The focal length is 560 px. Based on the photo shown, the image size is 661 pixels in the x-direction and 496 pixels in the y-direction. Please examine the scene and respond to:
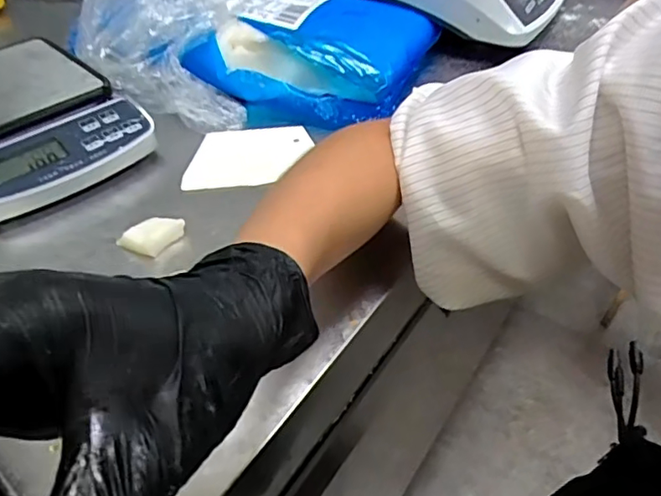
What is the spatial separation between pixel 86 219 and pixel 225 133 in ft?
0.478

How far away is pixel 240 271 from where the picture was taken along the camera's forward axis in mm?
215

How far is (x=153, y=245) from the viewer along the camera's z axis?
0.420m

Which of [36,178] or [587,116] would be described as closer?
[587,116]

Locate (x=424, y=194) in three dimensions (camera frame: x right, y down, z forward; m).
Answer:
(0.058, -0.033, 0.345)

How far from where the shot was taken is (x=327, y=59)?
53.5 centimetres

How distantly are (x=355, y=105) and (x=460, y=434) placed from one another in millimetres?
801

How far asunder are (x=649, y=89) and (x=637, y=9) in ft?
0.158

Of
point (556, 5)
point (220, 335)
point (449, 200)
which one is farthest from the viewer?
point (556, 5)

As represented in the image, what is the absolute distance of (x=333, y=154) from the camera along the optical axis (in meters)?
0.334

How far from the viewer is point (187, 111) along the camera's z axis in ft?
1.748

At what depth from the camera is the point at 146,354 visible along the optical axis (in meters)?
0.161

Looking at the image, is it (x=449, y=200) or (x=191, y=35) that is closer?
(x=449, y=200)

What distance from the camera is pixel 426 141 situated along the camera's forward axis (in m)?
0.341

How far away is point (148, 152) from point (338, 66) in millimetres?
192

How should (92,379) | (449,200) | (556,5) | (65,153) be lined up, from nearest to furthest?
(92,379) → (449,200) → (65,153) → (556,5)

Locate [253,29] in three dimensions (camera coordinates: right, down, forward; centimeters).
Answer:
(-7.6, -21.7, 56.0)

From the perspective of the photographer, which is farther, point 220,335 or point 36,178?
point 36,178

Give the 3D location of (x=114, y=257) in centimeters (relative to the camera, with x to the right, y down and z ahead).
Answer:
(-15.8, 0.7, 42.1)

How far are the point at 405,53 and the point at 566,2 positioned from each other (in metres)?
0.277

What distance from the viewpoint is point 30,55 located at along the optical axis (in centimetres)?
55.1

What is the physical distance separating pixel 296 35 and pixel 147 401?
472mm

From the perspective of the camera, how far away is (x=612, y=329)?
1265 mm
